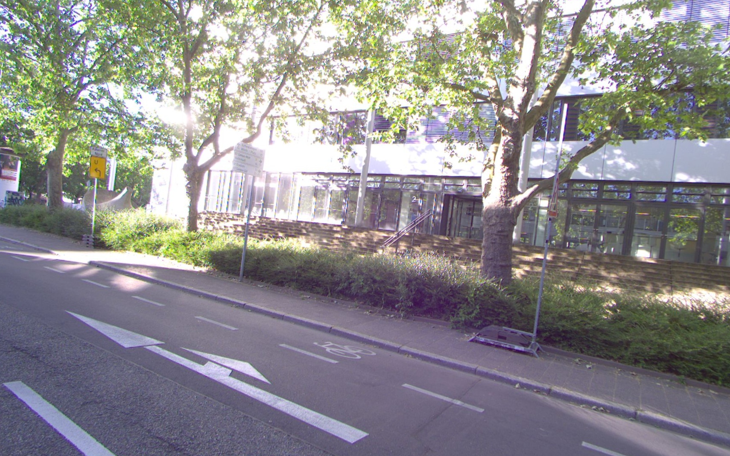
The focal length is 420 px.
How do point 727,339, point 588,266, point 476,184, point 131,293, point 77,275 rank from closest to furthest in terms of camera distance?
point 727,339 < point 131,293 < point 77,275 < point 588,266 < point 476,184

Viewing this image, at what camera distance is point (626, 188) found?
22.2 metres

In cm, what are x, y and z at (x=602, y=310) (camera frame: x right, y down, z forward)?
(448, 149, 787)

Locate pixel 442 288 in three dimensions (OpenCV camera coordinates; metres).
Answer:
(1.59, 1.19, 8.54)

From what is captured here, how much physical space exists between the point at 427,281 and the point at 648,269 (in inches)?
359

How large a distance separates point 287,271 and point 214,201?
25061 mm

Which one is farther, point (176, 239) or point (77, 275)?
point (176, 239)

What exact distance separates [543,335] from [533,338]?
188 mm

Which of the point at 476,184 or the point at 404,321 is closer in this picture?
the point at 404,321

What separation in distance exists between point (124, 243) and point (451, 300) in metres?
11.8

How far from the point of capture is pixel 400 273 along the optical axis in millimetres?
9331

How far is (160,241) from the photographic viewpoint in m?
13.8

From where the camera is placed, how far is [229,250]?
12462 mm

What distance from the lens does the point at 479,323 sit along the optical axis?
8.03 metres

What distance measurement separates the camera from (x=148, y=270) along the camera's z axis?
11.5 metres

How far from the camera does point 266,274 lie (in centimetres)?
1104

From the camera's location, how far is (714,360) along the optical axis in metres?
6.34

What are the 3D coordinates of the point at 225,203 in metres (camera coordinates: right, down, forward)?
(-9.79, -1.67, 29.63)

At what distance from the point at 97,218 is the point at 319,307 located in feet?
37.9

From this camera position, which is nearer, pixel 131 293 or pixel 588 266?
pixel 131 293

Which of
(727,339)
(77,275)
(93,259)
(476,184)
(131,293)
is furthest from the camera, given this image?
(476,184)

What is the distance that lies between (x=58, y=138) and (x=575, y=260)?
22.2m

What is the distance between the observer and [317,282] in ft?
33.8
